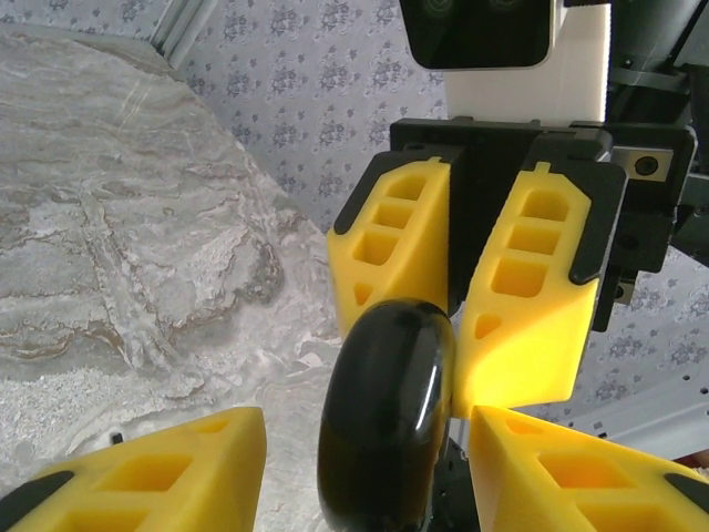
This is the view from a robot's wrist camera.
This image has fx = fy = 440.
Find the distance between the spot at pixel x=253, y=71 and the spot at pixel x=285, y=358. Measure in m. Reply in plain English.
The segment joining the spot at pixel x=253, y=71 and the spot at pixel x=285, y=358 has a length of 0.502 metres.
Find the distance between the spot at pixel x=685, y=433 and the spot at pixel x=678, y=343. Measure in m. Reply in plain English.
The segment joining the spot at pixel x=685, y=433 and the spot at pixel x=678, y=343 has a length of 0.388 metres.
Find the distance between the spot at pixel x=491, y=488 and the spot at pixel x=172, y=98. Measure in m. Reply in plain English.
The segment joining the spot at pixel x=491, y=488 and the spot at pixel x=172, y=98 has a length of 0.689 metres.
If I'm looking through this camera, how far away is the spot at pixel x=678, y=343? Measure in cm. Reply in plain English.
The spot at pixel x=678, y=343 appears at a camera distance of 68.4 centimetres.
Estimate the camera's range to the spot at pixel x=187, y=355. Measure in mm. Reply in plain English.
The distance between the lens and the spot at pixel x=187, y=355 is 397 millimetres.
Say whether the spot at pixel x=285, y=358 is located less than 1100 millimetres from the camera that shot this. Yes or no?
Yes
